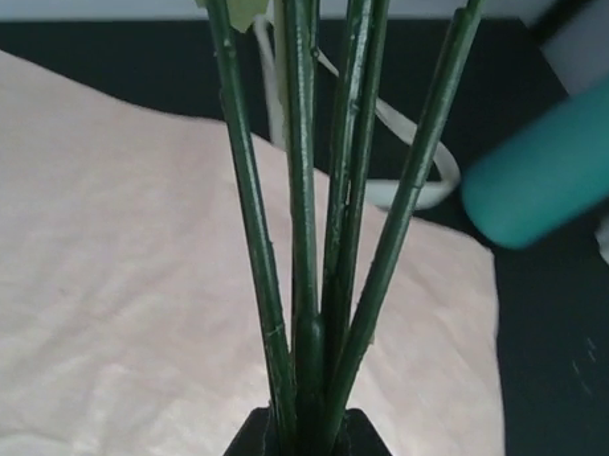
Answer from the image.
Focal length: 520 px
farther object (the surface at (24, 275) | the surface at (101, 167)) - the surface at (101, 167)
the surface at (608, 167) distance to camera - 0.423 m
estimated 3D distance, the surface at (171, 399) to the surface at (287, 38) - 0.312 m
real distance the surface at (101, 167) to the surface at (195, 86) - 0.123 m
farthest of the surface at (287, 38) and the surface at (195, 86) - the surface at (195, 86)
Distance (the surface at (608, 167), the surface at (182, 450)) - 0.394 m
the surface at (171, 399) z-depth - 0.343 m
